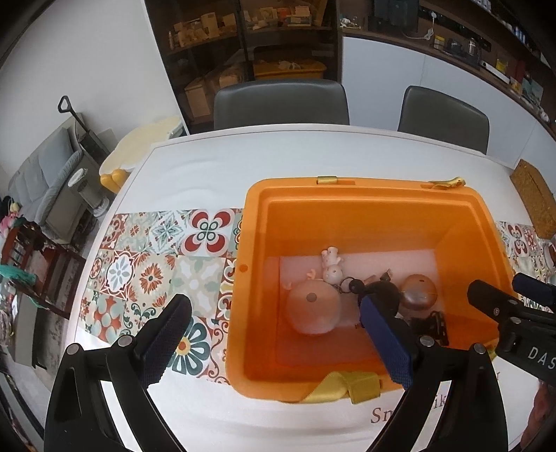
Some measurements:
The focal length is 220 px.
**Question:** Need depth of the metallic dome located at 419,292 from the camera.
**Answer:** That's 231 millimeters.

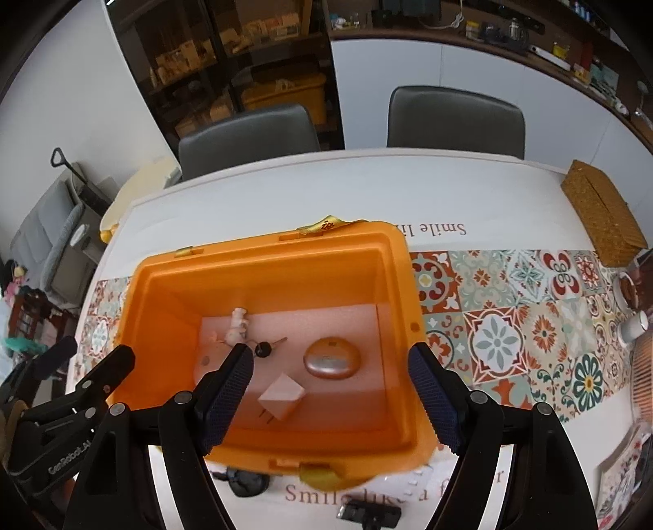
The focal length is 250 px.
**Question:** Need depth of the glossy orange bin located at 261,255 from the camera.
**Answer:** That's 226 millimeters.

